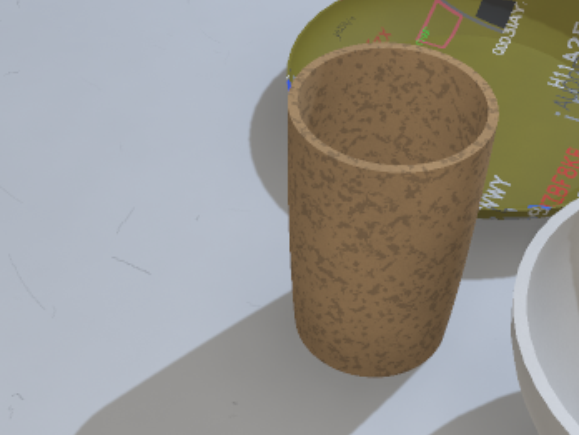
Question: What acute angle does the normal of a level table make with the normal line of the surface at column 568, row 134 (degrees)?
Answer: 0°

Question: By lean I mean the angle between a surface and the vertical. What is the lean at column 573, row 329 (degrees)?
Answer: 33°

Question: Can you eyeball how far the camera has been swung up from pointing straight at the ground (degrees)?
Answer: 46°

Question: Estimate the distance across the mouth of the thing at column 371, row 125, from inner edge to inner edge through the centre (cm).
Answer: 5.4 centimetres

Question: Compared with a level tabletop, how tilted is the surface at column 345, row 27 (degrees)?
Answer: 41°

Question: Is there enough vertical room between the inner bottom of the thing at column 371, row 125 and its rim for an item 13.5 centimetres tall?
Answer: no

